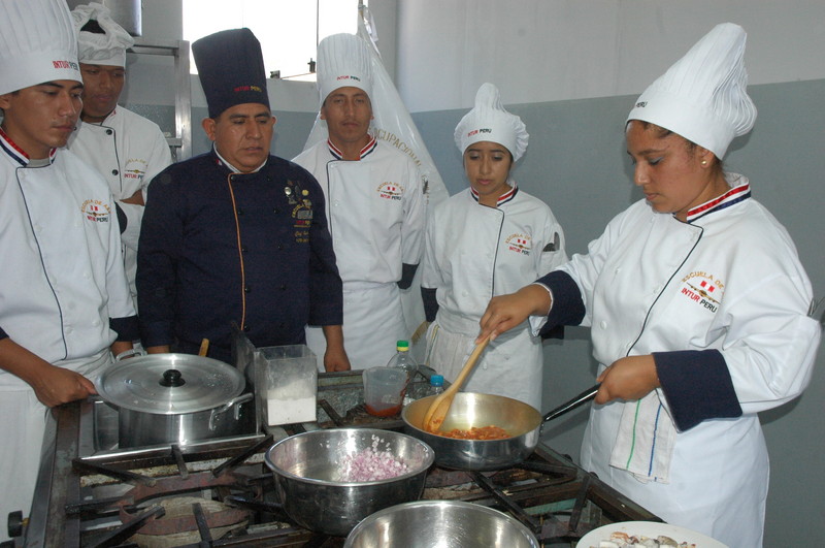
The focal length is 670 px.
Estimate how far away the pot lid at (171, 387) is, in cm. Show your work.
Edge pixels: (96, 384), (246, 384)
Actual span ≈ 30.5 cm
Apparent span = 246 − 96 = 150 px
Distance = focal length × actual span / apparent span = 670 × 30.5 / 150 = 136.2 cm
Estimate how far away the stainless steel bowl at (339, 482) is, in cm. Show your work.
Edge pixels: (264, 460), (433, 460)
Actual span ≈ 25.2 cm
Apparent span = 433 − 264 = 169 px
Distance = focal length × actual span / apparent span = 670 × 25.2 / 169 = 99.9 cm
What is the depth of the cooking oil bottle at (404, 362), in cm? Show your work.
Edge pixels: (400, 339), (411, 381)
Actual span ≈ 11.3 cm
Apparent span = √((411 − 400)² + (381 − 339)²) = 43 px
Distance = focal length × actual span / apparent span = 670 × 11.3 / 43 = 176.1 cm
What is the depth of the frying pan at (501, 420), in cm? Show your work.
Edge pixels: (404, 408), (592, 400)
Actual span ≈ 37.2 cm
Apparent span = √((592 − 404)² + (408 − 400)²) = 188 px
Distance = focal length × actual span / apparent span = 670 × 37.2 / 188 = 132.6 cm
